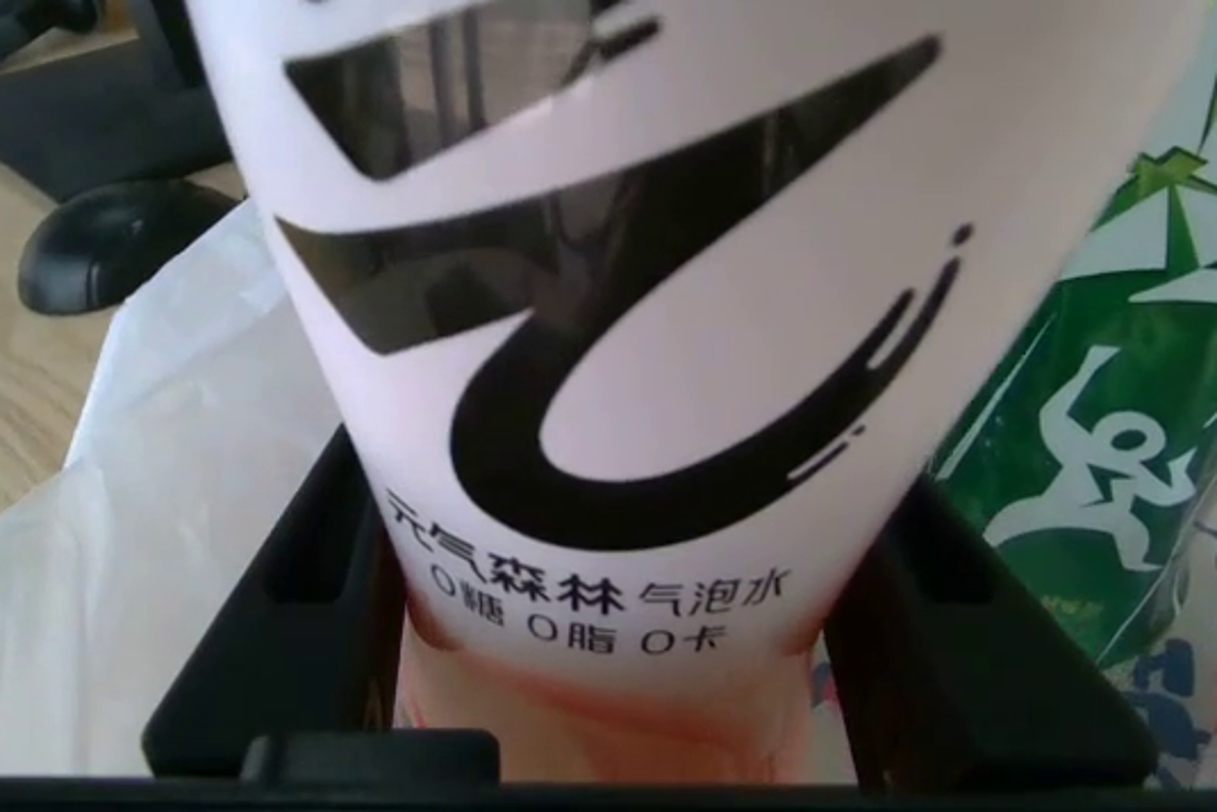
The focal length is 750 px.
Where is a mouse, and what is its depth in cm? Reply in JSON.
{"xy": [126, 226], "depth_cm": 28.5}
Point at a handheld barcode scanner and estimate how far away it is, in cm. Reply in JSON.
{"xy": [995, 731], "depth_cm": 6.8}
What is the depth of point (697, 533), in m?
0.065
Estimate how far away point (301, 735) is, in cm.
6.6
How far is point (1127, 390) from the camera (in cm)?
10.9
